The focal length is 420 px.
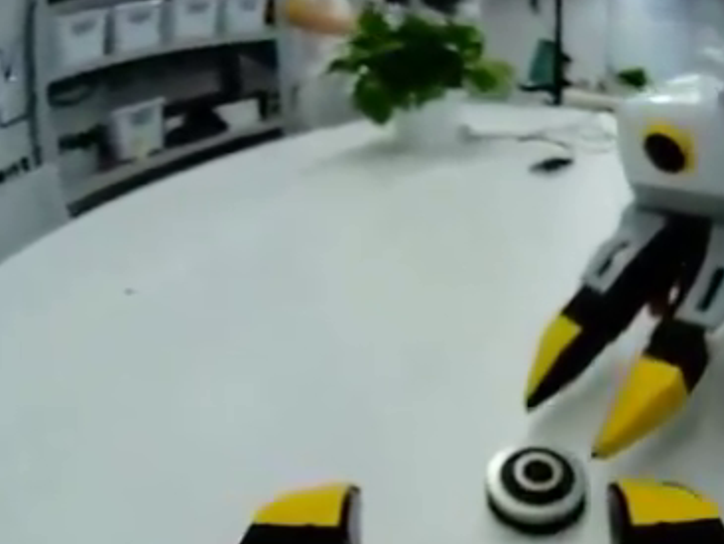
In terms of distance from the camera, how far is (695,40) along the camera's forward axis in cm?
316.9

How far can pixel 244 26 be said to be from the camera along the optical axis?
2026 mm

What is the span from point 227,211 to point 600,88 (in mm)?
4470

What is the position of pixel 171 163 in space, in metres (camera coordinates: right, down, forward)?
(-1.188, -0.640, 2.329)

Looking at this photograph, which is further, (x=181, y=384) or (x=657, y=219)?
(x=181, y=384)

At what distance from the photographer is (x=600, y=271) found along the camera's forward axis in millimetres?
195

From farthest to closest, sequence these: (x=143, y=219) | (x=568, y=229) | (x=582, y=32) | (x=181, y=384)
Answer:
(x=582, y=32), (x=143, y=219), (x=568, y=229), (x=181, y=384)

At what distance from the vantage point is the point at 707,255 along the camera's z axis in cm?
14.7

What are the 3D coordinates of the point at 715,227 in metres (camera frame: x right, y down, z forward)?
(0.166, -0.024, 0.149)

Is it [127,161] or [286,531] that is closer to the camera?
[286,531]

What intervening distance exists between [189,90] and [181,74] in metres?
0.13

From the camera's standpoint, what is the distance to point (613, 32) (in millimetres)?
3837

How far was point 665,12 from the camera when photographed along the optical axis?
10.880ft

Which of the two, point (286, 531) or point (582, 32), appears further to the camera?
point (582, 32)

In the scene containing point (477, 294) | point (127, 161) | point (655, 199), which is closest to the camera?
point (655, 199)

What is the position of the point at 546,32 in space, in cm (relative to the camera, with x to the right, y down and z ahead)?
(201.5, -294.8, 415.2)

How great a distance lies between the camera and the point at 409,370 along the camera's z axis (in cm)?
24.7

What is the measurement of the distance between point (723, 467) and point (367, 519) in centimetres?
17.3

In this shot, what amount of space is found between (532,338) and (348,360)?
12.0 centimetres

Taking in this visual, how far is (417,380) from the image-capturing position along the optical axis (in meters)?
0.24

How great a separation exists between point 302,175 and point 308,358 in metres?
0.54

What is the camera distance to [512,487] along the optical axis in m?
0.14
